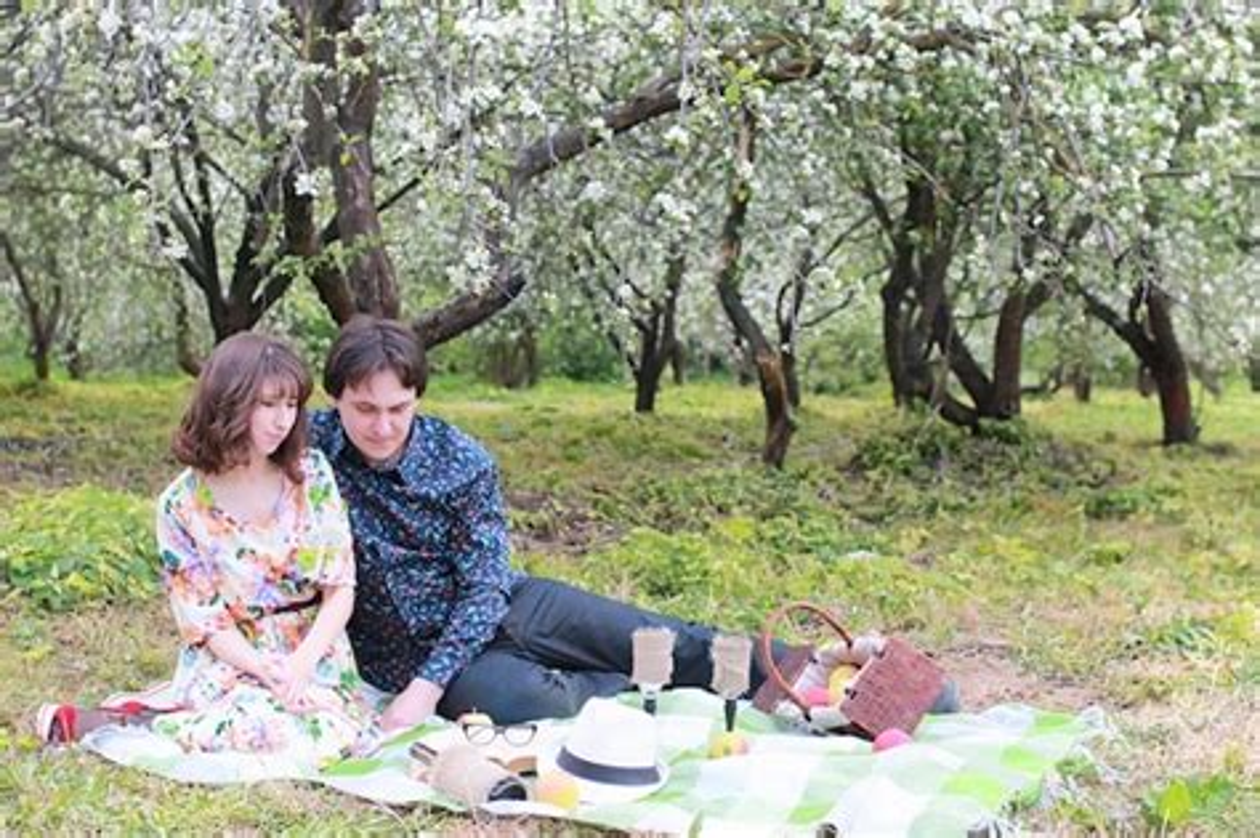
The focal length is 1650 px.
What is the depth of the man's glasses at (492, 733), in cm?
418.8
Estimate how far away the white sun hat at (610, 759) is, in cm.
389.3
